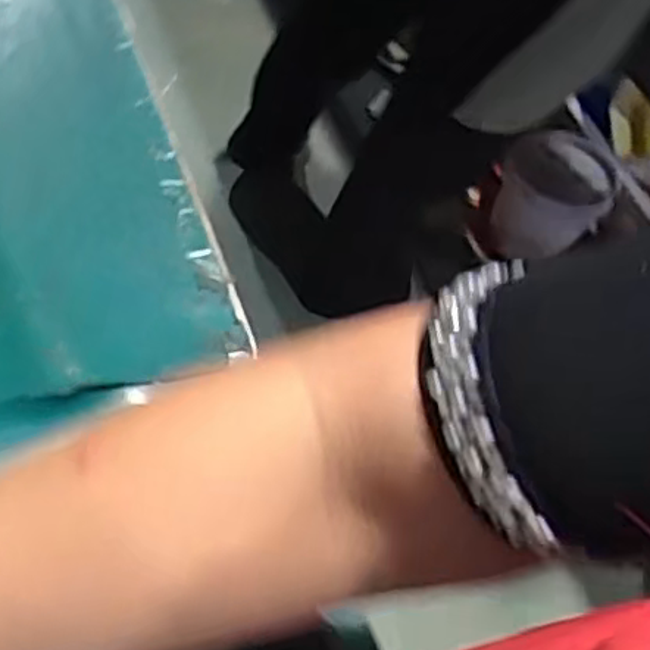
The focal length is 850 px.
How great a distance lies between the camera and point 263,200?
4.725 feet

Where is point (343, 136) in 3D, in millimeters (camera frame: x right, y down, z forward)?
(23, -319, 1461)

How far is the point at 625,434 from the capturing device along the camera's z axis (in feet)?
0.771

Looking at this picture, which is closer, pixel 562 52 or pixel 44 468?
pixel 44 468

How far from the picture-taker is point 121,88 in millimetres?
601

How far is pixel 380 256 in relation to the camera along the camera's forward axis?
145.9cm

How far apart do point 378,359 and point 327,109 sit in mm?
1186

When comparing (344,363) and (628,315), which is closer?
(628,315)

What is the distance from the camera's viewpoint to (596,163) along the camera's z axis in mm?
1423

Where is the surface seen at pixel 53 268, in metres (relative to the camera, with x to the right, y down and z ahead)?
(-0.172, -0.036, 0.517)

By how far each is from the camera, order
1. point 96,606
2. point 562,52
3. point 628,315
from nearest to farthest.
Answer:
point 628,315, point 96,606, point 562,52

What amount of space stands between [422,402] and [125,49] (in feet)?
1.514

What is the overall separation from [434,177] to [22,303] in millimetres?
948

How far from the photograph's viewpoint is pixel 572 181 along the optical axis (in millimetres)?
1401

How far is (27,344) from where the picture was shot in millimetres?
481

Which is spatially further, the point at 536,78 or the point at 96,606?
the point at 536,78

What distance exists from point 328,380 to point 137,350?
0.889 feet

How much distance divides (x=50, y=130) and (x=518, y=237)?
3.268 ft

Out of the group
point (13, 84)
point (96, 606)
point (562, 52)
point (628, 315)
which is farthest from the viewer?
point (562, 52)

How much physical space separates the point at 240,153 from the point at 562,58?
66.5 cm

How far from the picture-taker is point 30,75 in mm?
589

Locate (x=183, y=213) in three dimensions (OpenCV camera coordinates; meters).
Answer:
(-0.098, -0.077, 0.575)

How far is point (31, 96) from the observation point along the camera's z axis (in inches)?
22.99
